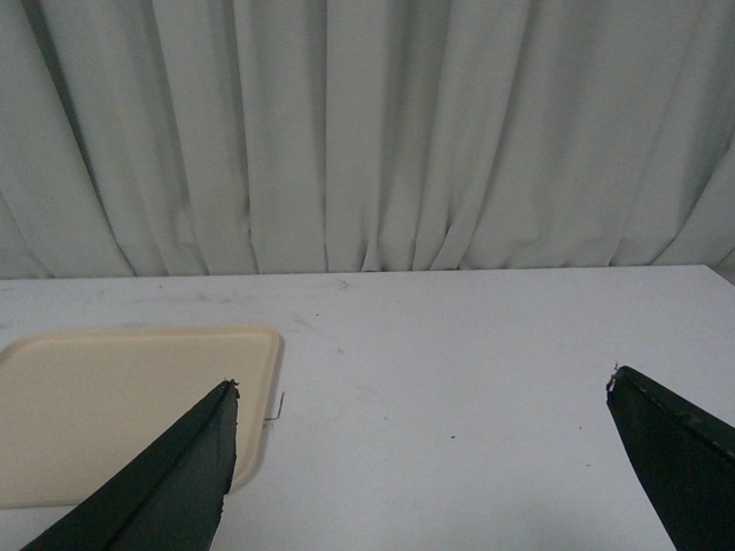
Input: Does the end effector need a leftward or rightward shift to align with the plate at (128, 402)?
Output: Left
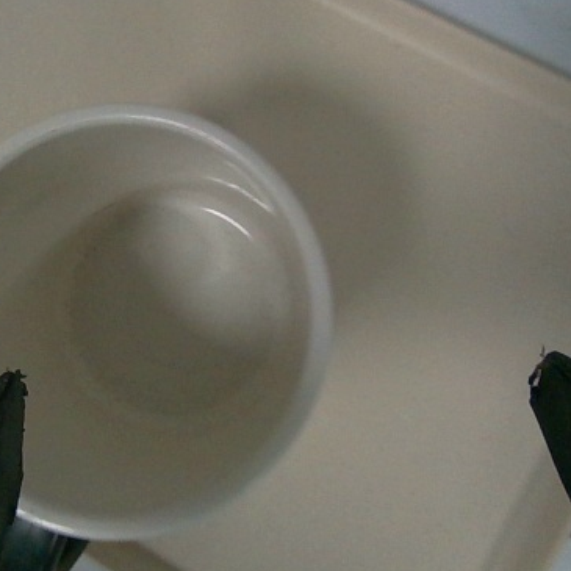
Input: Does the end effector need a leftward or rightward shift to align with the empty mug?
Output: Left
